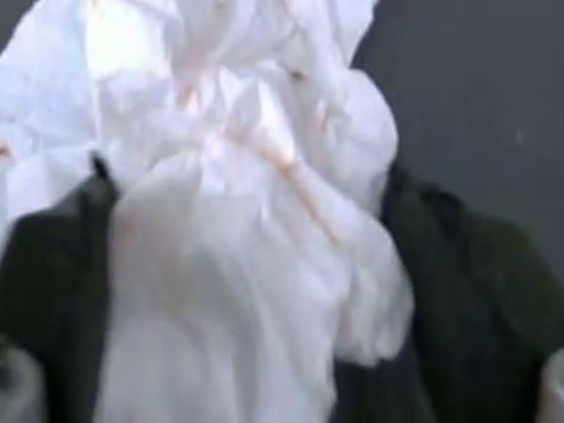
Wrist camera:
Check: the point at (35, 333) nearer than 20 centimetres to camera? Return JSON.
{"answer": true}
Check: the tissue at (231, 174) nearer than 30 centimetres to camera? Return JSON.
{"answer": true}
Check: the point at (30, 138) nearer than 20 centimetres to camera? Return JSON.
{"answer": true}
Check: the point at (145, 134) nearer than 5.3 centimetres to camera? Return JSON.
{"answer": false}
Check: the point at (240, 28) nearer than 30 centimetres to camera? Return JSON.
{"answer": true}
Check: the point at (275, 394) nearer than 5.7 centimetres to camera? Return JSON.
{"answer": false}
How far off is the point at (193, 408) from whoever took this picture, in cm? Return JSON.
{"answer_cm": 10.5}
Please determine how far apart the tissue at (231, 174) and the point at (35, 333) are. Report lengths in cm. Return JSON.
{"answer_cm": 4.0}
